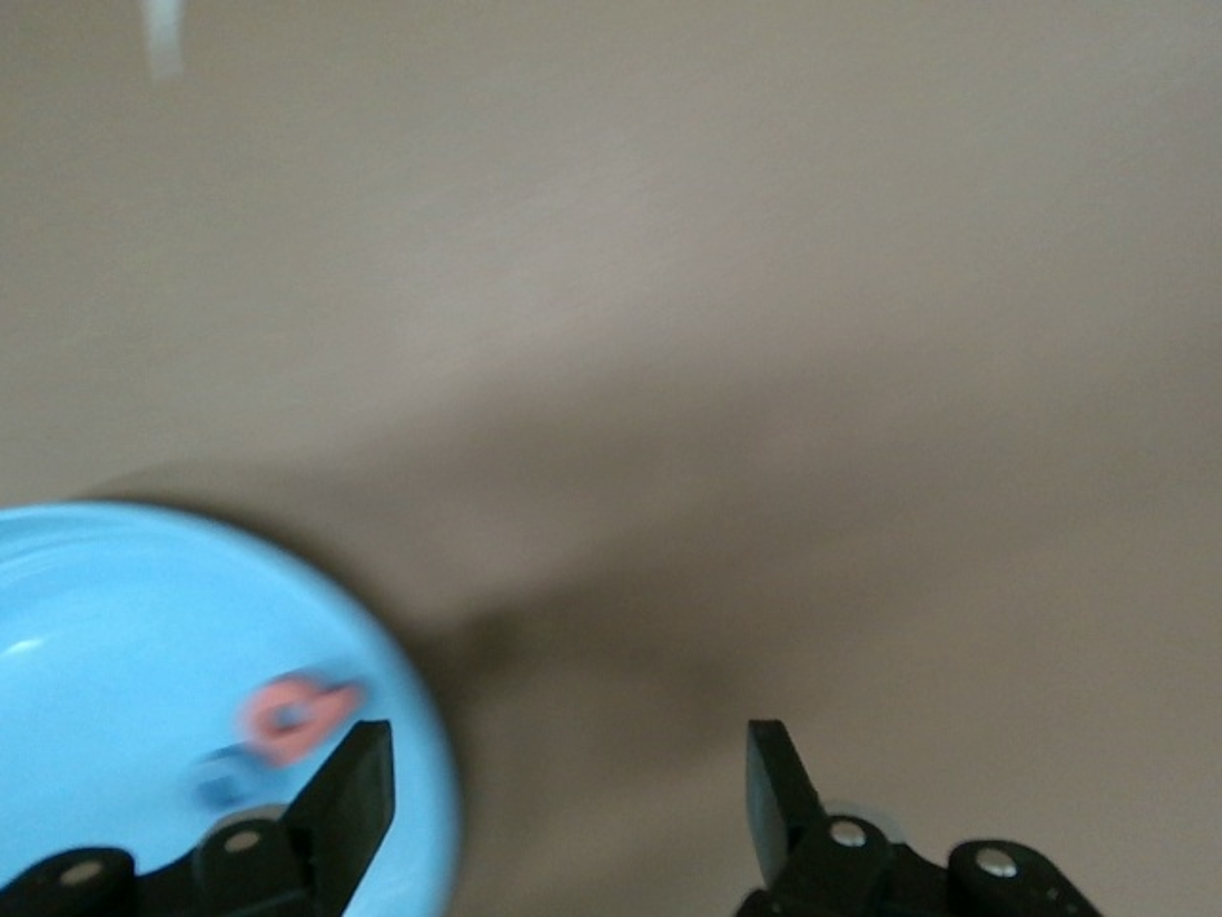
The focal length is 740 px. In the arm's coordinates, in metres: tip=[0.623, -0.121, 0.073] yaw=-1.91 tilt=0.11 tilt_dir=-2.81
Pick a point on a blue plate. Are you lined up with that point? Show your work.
Blue plate: pixel (115, 631)
Where the gripper would land: (567, 611)
Error right in the image: about -0.139 m
Error up in the image: about 0.004 m
Image right, in the arm's axes = (cos(yaw), sin(yaw)) = (cos(-1.91), sin(-1.91)) = (-0.333, -0.943)
Image up, in the arm's axes = (-sin(yaw), cos(yaw)) = (0.943, -0.333)
Move = error right * image right + error up * image up = -0.139 * (-0.333, -0.943) + 0.004 * (0.943, -0.333) = (0.050, 0.130) m
New position = tip + move = (0.623, -0.121) + (0.050, 0.130) = (0.673, 0.009) m
Distance to move = sqrt(0.050^2 + 0.130^2) = 0.139 m
Lined up (within 0.02 m)? 0.139 >= 0.02, so no
